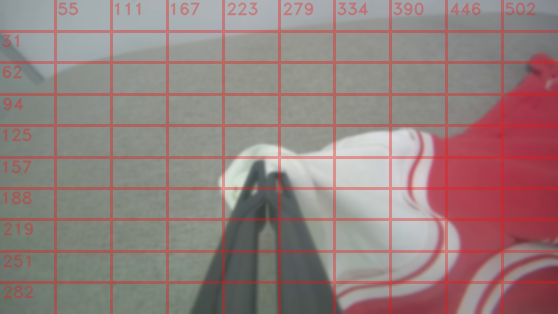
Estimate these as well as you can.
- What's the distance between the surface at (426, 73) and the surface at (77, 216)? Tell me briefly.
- Around 39.3 cm, point to point.
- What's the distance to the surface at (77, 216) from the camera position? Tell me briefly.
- 17.7 cm.
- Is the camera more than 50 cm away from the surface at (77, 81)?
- No.
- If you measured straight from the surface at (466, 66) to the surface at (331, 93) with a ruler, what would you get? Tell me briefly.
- Roughly 18.5 cm.
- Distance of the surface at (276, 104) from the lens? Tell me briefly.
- Maybe 23.6 cm.
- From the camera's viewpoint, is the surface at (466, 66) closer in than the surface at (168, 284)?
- No.
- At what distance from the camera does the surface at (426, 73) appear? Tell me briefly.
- 25.3 cm from the camera.
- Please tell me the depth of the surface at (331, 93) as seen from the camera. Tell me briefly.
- The surface at (331, 93) sits about 24.2 cm away.
